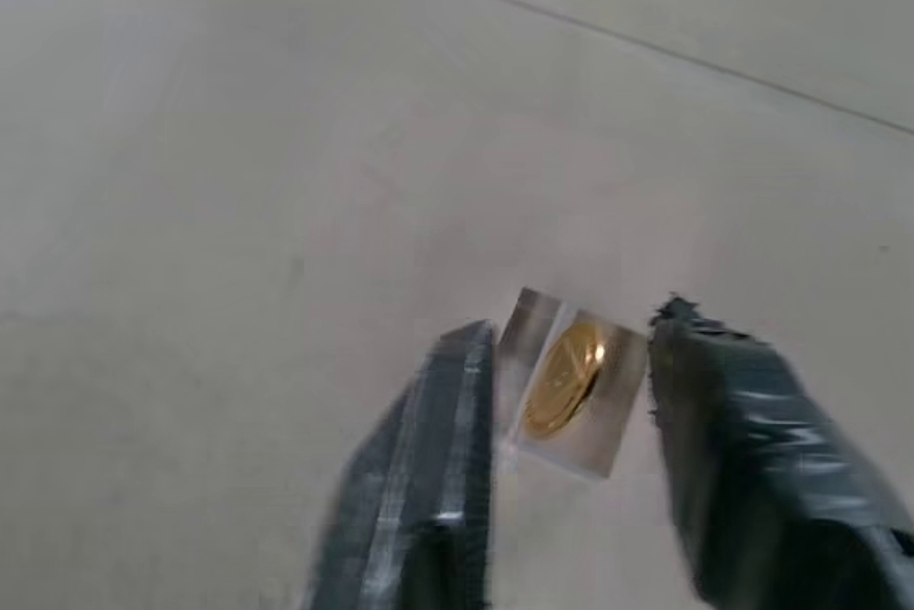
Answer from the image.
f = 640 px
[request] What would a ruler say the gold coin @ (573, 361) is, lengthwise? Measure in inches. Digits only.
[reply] 1.0
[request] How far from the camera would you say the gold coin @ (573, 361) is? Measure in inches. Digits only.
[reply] 5.0
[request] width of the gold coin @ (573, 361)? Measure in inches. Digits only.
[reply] 0.4
